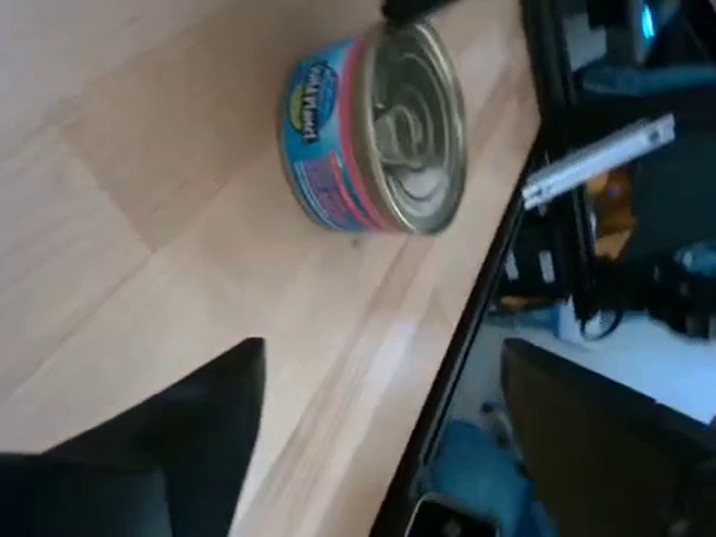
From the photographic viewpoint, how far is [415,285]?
0.917 feet

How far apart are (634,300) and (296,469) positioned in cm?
54.5

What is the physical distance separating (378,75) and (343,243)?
77 millimetres

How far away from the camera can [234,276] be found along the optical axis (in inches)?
6.57

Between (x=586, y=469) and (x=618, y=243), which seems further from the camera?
(x=618, y=243)

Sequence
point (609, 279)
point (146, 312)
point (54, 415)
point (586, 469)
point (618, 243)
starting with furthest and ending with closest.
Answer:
point (618, 243), point (609, 279), point (146, 312), point (54, 415), point (586, 469)

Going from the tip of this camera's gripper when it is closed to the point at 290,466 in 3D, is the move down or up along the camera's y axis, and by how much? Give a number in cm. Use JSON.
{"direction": "down", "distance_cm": 5.9}

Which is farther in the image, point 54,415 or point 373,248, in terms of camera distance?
point 373,248

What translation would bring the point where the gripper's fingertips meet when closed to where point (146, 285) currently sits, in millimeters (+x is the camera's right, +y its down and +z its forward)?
(-65, -15, 29)

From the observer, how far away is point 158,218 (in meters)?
0.142

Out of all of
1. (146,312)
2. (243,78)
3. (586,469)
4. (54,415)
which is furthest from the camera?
(243,78)

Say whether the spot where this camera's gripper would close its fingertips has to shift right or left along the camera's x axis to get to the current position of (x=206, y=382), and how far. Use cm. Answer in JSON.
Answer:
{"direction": "left", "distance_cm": 2.7}

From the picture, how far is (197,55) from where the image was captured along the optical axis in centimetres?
15.3

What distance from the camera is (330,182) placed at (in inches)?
7.07

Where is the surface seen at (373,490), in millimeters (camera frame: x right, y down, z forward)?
(8, 113, 245)

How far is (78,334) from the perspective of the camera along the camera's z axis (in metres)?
0.122

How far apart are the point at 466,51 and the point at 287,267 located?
0.236m

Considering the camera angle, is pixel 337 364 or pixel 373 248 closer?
pixel 337 364

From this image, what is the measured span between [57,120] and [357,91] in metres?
0.093

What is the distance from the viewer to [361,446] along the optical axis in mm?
236

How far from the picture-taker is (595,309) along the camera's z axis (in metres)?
0.634

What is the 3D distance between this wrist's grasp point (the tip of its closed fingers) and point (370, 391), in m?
0.138

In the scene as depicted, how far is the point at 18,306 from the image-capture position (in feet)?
0.360

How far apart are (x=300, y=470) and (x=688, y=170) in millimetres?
1156

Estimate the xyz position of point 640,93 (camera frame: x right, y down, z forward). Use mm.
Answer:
(266, -166, 474)

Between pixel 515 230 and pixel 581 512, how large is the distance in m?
0.375

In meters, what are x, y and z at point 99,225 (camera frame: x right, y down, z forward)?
(-0.070, -0.012, 0.126)
